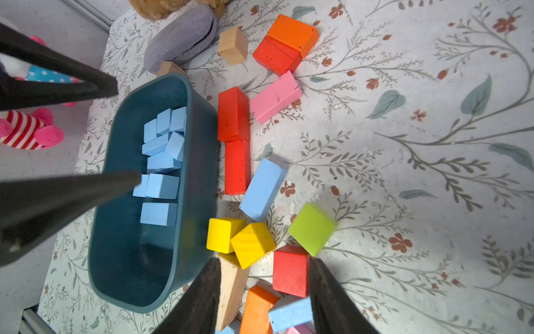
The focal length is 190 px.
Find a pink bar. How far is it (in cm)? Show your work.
Position in the image: (282, 93)
Endpoints: (253, 113), (296, 82)
Size in the image = √((296 - 253)² + (113 - 82)²) = 53 px
Real size ≈ 5.9 cm
Distance = focal length · real size / size in the image = 190 · 5.9 / 53 = 21.2 cm
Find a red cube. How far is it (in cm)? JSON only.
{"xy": [292, 256], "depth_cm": 16.0}
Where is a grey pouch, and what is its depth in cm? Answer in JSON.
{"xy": [188, 35], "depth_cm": 28.7}
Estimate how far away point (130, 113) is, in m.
0.280
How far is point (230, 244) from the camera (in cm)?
19.2
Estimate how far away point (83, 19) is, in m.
0.534
